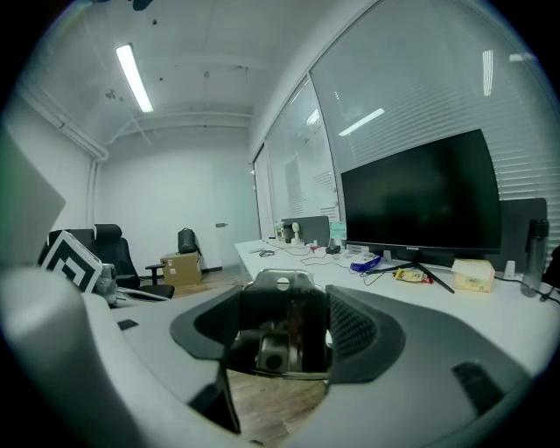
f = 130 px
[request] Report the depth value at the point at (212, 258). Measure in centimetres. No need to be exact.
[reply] 271 cm
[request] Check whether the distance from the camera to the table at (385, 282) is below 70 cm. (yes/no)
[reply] yes
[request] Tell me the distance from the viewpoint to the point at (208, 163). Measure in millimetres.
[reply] 2734 mm
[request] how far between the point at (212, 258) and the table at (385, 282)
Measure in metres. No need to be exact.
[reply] 3.09 m
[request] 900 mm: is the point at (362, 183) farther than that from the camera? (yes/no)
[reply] no
